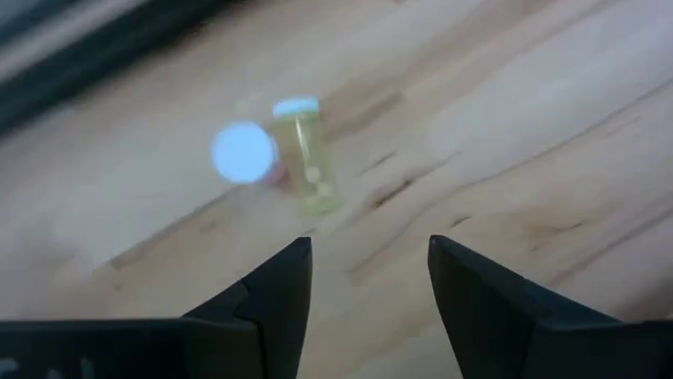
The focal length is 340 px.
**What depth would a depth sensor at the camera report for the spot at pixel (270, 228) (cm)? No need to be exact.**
Approx. 21 centimeters.

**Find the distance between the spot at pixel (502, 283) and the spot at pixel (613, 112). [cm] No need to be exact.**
Approx. 21 centimeters.

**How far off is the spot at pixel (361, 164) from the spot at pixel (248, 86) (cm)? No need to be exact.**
Approx. 8 centimeters.

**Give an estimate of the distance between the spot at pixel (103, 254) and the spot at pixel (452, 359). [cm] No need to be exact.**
Approx. 22 centimeters.

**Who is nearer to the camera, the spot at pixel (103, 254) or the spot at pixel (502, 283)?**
The spot at pixel (502, 283).

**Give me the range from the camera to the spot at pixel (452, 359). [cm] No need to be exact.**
Approx. 21 centimeters.

